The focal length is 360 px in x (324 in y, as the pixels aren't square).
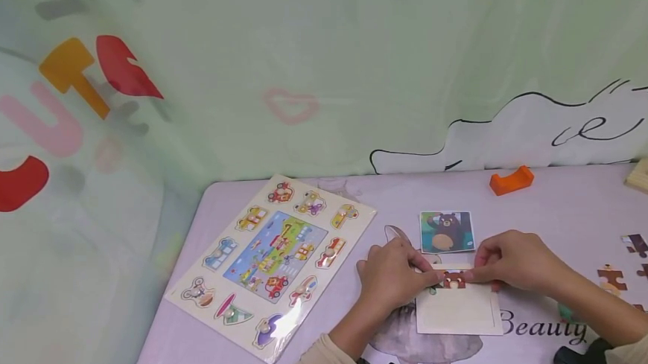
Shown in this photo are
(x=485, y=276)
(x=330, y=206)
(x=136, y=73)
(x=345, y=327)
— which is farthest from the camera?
(x=330, y=206)

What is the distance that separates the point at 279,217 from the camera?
2.059ft

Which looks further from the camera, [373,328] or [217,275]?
[217,275]

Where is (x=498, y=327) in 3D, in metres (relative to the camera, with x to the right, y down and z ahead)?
(0.226, 0.208, 0.428)

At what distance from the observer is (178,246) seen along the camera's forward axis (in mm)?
635

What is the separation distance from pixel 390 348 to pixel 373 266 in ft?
0.396

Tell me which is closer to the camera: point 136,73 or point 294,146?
point 136,73

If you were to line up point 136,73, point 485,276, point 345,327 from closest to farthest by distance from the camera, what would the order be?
point 345,327, point 485,276, point 136,73

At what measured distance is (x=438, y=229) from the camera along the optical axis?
54.4 cm

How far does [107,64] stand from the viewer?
0.501 metres

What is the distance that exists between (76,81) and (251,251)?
0.337m

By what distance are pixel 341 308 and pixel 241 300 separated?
0.502ft

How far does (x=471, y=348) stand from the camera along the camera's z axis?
42.1cm

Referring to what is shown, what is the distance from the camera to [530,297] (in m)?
0.445

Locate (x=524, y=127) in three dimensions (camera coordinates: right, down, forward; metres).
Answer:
(0.306, -0.094, 0.523)

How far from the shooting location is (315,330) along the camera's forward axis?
488 millimetres

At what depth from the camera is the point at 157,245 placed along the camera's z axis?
0.590 meters

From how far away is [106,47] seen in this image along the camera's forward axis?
0.487 metres

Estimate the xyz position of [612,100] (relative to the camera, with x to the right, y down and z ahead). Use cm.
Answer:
(36.9, -11.7, 42.8)

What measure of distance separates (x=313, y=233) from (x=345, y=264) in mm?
86

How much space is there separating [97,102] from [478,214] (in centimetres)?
55.8

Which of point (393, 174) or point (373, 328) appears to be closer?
point (373, 328)

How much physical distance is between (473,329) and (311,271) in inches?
9.76
